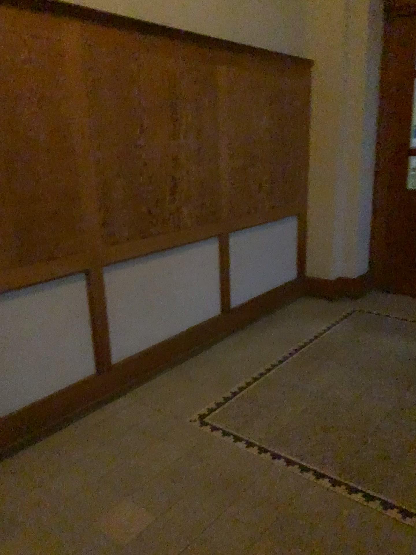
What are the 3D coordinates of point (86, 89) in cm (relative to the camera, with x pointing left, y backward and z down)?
(65, -249, -98)

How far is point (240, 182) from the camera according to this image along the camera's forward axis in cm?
371

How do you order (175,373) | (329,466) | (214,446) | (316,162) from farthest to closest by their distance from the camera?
(316,162) > (175,373) > (214,446) > (329,466)

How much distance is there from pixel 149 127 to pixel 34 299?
1248 millimetres

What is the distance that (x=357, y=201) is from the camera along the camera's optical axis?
461cm

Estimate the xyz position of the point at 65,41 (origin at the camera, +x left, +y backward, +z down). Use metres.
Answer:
(0.72, -2.36, -1.17)

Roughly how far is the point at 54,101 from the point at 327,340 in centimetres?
264

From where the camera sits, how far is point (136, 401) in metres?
2.90

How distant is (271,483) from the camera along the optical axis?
2.16m

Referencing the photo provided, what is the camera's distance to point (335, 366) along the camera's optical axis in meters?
3.29

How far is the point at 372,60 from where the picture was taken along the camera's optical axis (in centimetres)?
436

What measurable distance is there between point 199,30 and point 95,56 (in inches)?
36.7

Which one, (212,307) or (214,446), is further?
(212,307)

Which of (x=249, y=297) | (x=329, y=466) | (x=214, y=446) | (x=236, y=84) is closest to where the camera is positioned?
(x=329, y=466)

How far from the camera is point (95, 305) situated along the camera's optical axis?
277 centimetres

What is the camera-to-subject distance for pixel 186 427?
2.63 meters

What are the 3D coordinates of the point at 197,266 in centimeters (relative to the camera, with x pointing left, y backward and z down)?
(7, -348, -4)

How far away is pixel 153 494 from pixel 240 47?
10.0 feet

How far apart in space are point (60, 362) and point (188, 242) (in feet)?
4.03

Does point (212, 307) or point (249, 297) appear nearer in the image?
point (212, 307)

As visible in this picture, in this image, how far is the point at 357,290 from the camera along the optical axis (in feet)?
15.6

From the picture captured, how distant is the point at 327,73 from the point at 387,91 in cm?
64
